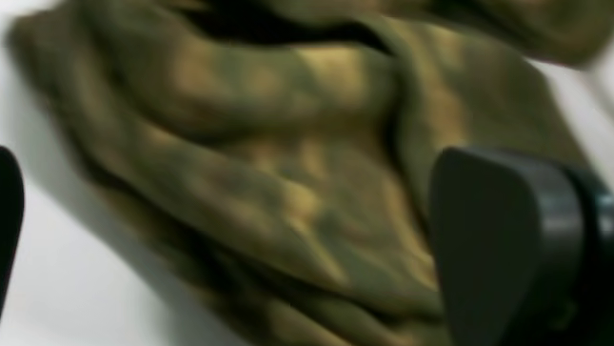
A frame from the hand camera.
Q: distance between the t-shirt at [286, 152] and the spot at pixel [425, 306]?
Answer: 7.1 centimeters
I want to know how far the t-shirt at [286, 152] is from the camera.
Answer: 19.0 centimeters
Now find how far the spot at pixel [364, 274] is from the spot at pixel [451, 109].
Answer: 8.5 centimeters
